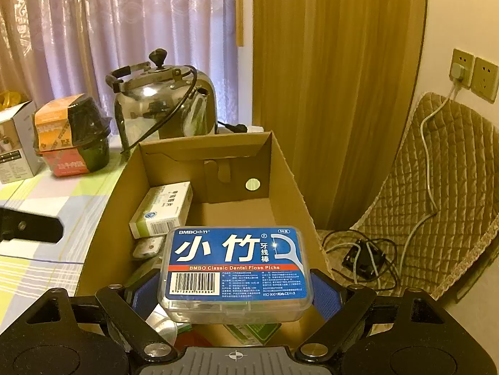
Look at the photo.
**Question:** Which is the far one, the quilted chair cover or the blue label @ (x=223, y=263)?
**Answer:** My answer is the quilted chair cover.

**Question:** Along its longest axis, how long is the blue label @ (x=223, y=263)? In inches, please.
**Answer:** Estimated 2.5 in.

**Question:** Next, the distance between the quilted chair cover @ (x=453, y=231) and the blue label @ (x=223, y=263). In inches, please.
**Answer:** Somewhere around 22.8 in.

